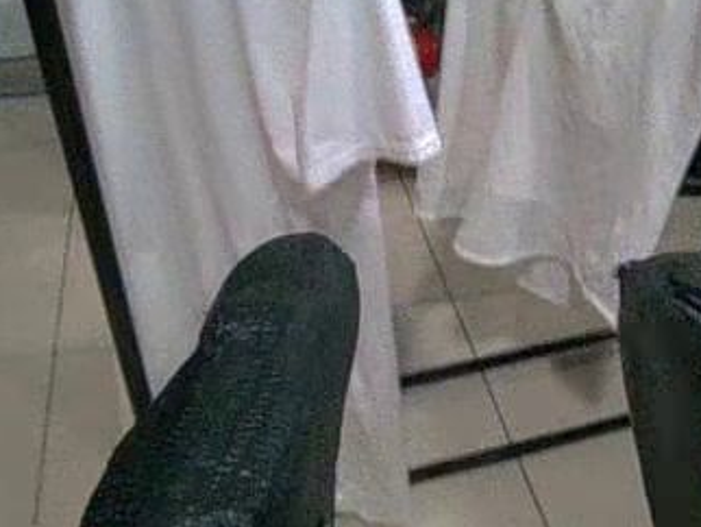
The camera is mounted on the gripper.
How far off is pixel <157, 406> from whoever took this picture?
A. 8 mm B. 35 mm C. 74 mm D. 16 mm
C.
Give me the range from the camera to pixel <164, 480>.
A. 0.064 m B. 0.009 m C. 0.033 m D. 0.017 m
A.
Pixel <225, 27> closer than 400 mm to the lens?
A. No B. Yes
A.
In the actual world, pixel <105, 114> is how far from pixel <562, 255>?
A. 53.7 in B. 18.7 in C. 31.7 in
B.
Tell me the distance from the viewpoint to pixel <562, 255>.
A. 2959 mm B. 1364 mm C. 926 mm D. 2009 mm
C.
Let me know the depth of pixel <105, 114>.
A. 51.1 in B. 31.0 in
B.
